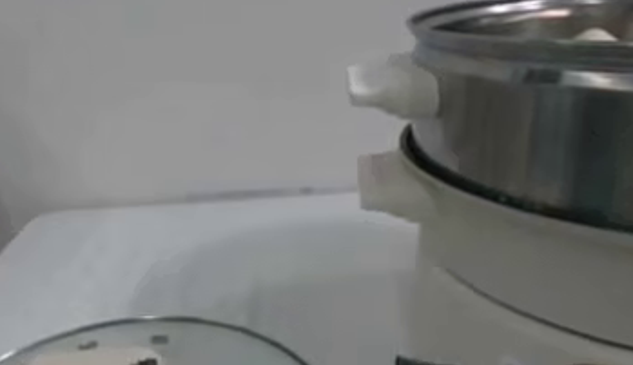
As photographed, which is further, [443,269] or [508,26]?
[508,26]

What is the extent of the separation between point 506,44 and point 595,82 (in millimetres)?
39

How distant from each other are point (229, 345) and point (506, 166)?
0.783 ft

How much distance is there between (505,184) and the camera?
28.1cm

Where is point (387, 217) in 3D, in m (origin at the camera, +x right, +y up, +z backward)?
(0.073, -0.037, -0.639)

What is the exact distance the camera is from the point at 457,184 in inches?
11.89

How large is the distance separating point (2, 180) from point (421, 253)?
21.73 inches

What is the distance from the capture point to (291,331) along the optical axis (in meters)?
0.45

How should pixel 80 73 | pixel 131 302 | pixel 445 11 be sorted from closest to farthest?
pixel 445 11 < pixel 131 302 < pixel 80 73

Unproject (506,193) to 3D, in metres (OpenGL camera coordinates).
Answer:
(0.085, -0.006, -0.281)

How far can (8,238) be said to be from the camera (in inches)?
28.25

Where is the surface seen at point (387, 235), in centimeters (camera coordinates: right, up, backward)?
(6.8, -5.3, -60.0)

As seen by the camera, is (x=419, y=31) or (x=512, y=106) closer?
(x=512, y=106)

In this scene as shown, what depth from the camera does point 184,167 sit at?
2.299 ft

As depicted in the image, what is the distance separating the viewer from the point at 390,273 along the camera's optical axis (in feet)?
1.73

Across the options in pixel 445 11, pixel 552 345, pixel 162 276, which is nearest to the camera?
pixel 552 345

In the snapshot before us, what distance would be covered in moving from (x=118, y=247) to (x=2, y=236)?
228 mm

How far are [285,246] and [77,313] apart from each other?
0.21 metres

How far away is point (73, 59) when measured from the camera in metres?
0.65

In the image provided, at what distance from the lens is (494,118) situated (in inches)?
10.92

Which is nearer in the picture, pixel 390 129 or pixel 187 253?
pixel 187 253

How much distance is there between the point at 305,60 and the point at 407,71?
35.4cm

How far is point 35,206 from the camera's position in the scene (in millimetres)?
706
